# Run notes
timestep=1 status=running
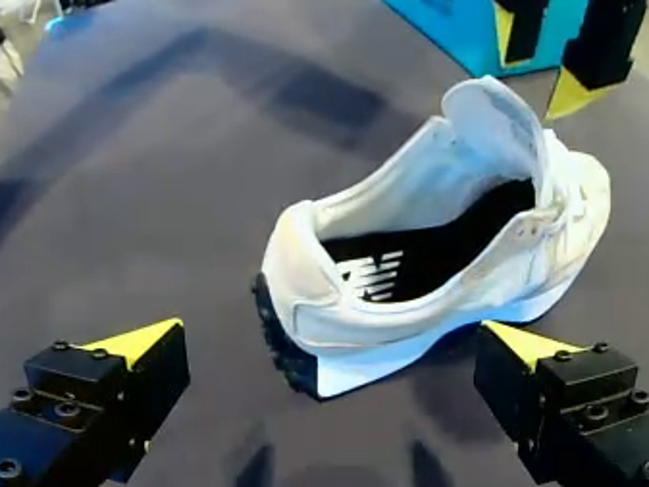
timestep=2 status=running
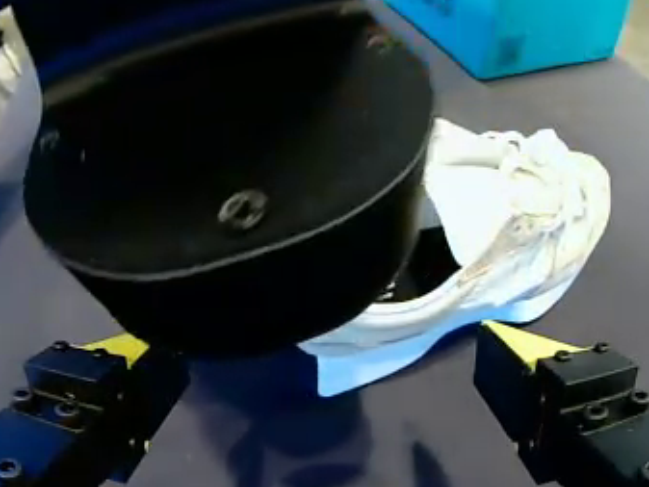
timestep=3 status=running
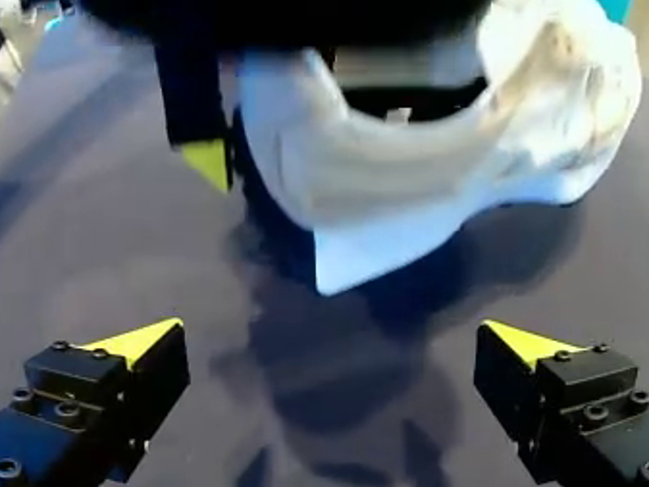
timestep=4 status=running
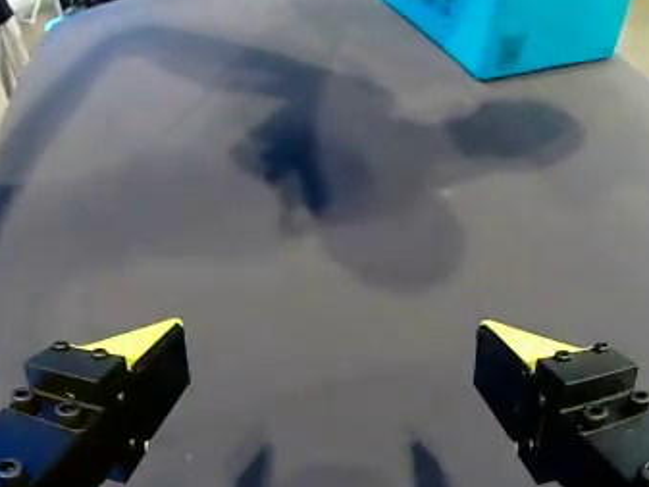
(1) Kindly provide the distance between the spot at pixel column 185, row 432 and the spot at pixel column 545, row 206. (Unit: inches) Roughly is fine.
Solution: I'd say 13 inches.
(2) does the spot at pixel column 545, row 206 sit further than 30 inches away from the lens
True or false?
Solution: false
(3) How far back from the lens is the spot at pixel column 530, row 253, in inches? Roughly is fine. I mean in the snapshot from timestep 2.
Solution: It's roughly 8 inches from the lens.
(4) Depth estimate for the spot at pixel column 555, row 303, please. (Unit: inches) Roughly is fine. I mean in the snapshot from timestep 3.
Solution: Somewhere near 11 inches.
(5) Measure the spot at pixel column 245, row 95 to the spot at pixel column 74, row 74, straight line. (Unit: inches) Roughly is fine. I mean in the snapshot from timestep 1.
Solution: That's roughly 12 inches.
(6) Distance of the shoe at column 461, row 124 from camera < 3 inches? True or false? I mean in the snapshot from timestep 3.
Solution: false
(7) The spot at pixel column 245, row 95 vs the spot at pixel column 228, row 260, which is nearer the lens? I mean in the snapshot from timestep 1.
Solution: The closer one is the spot at pixel column 228, row 260.
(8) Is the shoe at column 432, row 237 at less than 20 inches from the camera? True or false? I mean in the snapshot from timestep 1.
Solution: true
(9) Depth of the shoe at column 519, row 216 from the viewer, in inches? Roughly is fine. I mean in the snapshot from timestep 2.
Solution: Approximately 7 inches.
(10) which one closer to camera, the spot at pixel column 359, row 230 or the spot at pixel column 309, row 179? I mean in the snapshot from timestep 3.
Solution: Pretty sure it's the spot at pixel column 309, row 179.
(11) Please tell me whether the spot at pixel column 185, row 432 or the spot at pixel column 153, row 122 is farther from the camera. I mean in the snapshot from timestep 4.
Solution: The spot at pixel column 153, row 122 is the farther one.
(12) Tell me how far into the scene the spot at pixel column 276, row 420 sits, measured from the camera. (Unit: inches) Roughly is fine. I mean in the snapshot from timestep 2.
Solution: 9 inches from the camera.
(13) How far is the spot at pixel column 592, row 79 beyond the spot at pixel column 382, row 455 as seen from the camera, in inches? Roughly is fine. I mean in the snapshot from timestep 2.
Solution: It's 9 inches deeper.
